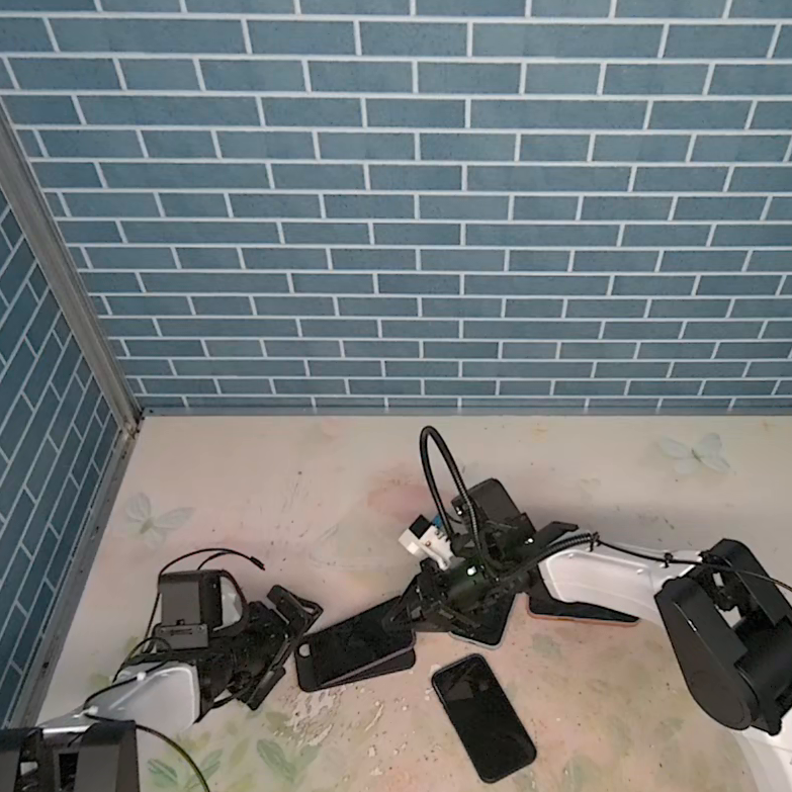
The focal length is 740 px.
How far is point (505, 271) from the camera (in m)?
1.066
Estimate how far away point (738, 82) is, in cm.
86.9
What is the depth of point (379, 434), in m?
1.221
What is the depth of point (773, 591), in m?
0.604
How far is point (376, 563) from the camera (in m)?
1.046
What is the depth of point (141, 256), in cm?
104.4
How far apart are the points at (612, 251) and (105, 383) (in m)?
0.815
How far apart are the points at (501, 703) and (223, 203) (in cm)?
74.1
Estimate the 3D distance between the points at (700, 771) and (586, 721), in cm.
14.0
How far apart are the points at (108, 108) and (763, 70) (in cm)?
77.0
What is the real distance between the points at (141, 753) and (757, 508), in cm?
92.8
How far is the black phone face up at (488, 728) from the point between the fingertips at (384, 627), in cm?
17.4
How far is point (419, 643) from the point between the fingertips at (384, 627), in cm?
7.2
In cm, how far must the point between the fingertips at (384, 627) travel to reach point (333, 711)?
12.0
